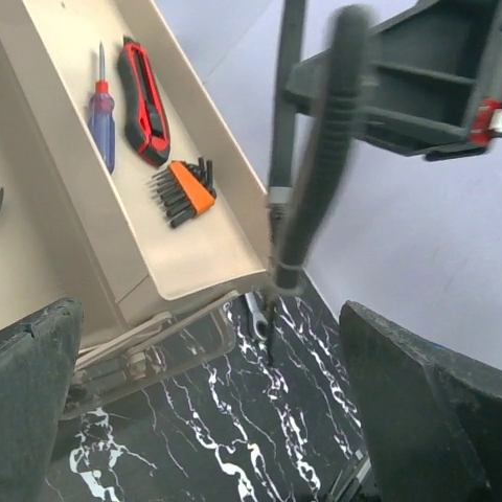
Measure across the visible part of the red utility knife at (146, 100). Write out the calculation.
Real size ≈ 3.4 cm
Edge pixels: (125, 103), (161, 99)
Size in pixels = √((161 − 125)² + (103 − 99)²) = 36 px
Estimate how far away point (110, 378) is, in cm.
45.9
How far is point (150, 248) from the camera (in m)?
0.335
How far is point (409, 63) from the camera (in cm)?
20.0
